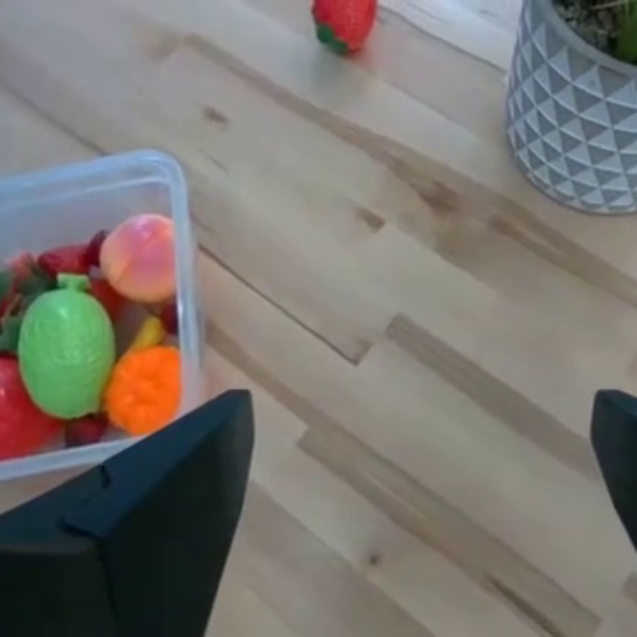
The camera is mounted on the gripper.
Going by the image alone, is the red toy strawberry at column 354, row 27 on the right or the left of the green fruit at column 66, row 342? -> right
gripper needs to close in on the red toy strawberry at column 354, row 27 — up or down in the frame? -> up
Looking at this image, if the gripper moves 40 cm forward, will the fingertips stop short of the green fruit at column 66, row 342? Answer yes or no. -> no
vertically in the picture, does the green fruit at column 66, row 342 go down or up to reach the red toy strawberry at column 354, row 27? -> up
